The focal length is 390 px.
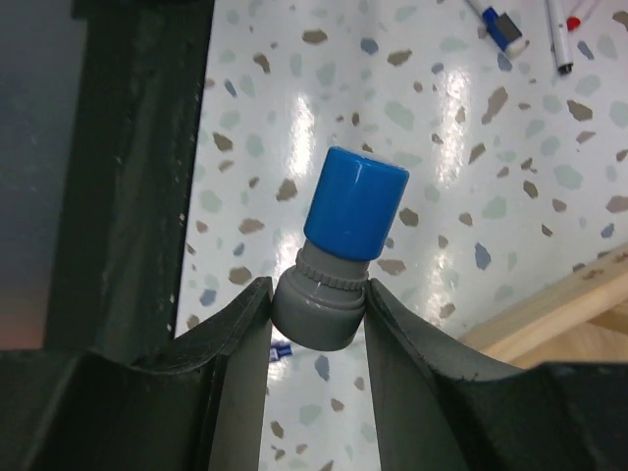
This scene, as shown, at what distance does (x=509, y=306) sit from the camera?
0.921 feet

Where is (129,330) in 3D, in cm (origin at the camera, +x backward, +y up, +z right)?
(-31.6, -7.3, -15.9)

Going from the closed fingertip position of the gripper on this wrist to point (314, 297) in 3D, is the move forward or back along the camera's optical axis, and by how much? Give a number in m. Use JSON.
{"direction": "back", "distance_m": 0.026}

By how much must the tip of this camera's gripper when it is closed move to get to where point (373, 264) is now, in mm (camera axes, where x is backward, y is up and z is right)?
(-147, 0, 41)

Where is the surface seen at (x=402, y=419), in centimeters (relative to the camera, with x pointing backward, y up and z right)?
(-7.7, -3.6, 1.6)

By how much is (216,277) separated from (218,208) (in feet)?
0.184

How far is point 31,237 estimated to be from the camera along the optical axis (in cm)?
33.1

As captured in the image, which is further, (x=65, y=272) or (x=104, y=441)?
(x=65, y=272)

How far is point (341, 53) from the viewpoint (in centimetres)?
30.9

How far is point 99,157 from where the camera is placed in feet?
1.071

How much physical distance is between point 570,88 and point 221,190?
0.279 m

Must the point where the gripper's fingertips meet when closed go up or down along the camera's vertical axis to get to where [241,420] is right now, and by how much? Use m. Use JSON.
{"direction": "down", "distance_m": 0.023}

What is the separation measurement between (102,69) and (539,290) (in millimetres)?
398

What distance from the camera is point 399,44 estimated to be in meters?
0.303

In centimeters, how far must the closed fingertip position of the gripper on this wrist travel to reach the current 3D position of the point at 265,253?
16.5

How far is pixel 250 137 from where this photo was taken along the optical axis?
0.316 m

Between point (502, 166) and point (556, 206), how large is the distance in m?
0.048

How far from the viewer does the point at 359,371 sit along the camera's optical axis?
294mm

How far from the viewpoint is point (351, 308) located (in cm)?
12.6

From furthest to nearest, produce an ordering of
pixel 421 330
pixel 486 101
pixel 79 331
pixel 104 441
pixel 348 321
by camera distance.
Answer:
1. pixel 79 331
2. pixel 486 101
3. pixel 348 321
4. pixel 421 330
5. pixel 104 441

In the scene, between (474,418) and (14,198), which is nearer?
(474,418)

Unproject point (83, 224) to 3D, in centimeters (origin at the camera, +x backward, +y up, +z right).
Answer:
(-32.5, 1.5, -20.2)

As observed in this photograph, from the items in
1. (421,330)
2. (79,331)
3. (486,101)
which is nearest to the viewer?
(421,330)

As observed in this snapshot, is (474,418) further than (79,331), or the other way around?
(79,331)

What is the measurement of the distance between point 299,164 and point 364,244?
0.202m

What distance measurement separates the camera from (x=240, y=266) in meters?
0.311

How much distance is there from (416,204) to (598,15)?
0.633 ft
